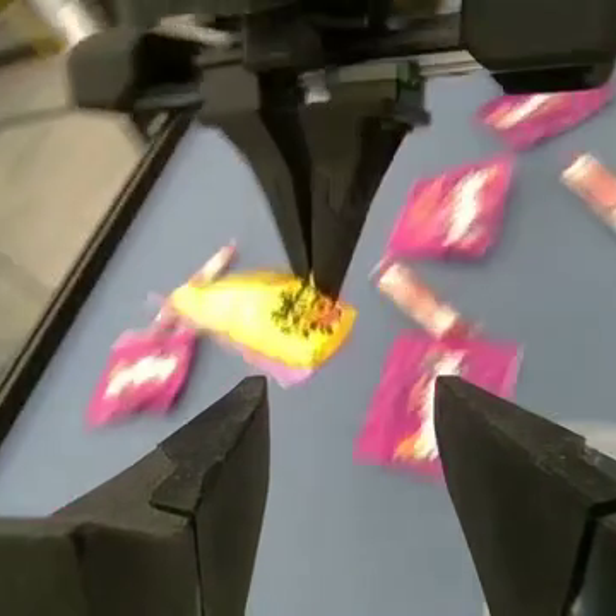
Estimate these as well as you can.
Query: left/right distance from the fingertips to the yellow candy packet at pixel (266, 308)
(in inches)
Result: left 0.9 inches
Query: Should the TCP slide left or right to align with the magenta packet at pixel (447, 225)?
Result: right
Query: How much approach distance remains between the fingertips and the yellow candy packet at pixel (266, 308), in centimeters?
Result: 7.8 centimeters
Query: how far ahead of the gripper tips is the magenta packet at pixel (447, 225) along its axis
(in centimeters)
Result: 27.1 centimeters
